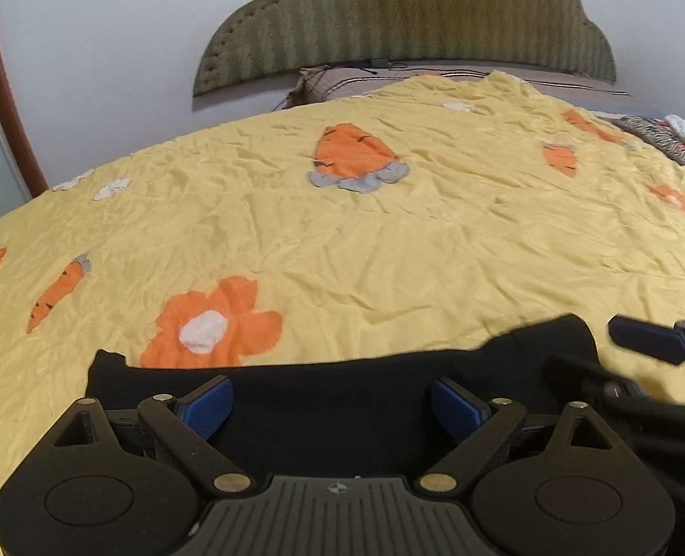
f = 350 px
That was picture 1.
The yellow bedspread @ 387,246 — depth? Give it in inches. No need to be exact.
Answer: 10 inches
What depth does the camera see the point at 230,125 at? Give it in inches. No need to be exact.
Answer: 22 inches
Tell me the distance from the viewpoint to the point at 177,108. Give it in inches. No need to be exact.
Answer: 41 inches
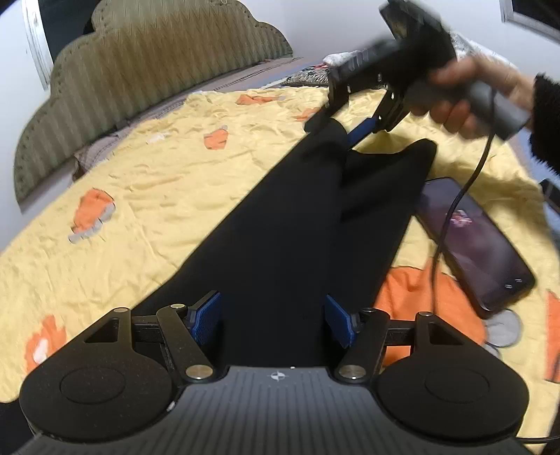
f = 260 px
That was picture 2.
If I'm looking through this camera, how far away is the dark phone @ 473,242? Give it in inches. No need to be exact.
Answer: 7 inches
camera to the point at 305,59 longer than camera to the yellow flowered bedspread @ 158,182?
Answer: yes
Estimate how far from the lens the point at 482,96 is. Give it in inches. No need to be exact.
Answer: 6 inches
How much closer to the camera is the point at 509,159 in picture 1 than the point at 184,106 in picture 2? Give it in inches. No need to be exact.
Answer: 18 inches
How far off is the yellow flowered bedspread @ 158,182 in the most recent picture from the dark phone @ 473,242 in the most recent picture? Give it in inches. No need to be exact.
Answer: 16 inches
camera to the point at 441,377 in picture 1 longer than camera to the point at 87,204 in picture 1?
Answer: no
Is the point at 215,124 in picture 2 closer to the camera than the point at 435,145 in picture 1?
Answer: no
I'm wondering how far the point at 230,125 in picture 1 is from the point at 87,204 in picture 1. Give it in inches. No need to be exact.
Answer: 11 inches
